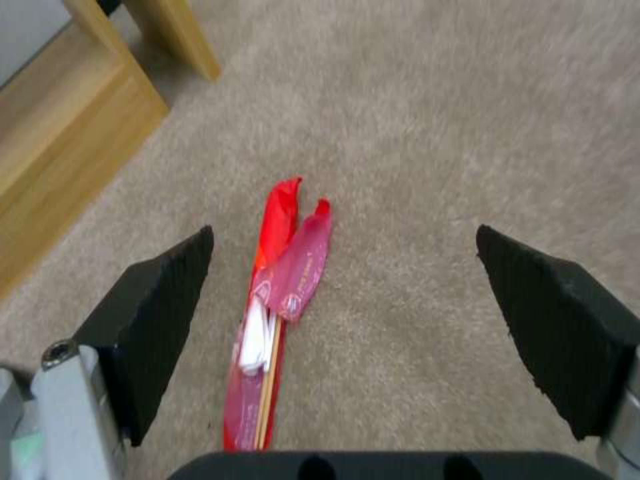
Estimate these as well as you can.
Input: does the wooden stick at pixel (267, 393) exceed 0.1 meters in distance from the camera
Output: yes
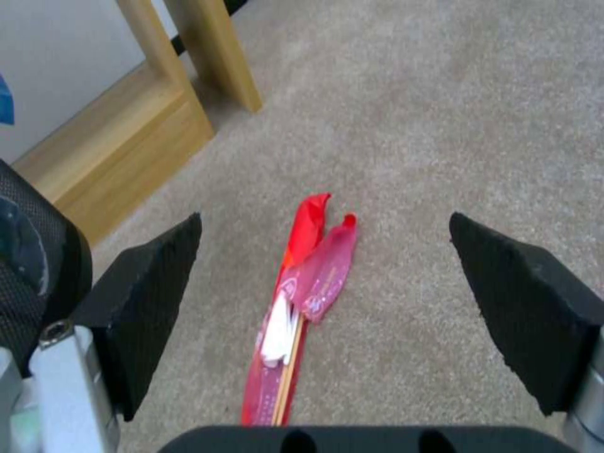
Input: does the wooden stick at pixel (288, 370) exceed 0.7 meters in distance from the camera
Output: no
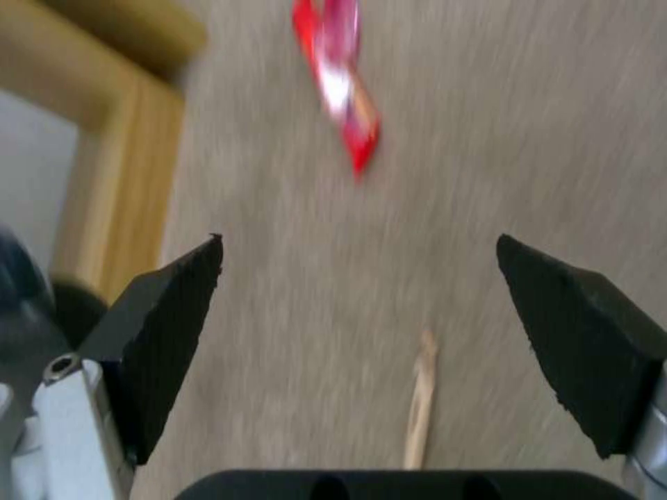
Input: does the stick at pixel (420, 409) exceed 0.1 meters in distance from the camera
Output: yes
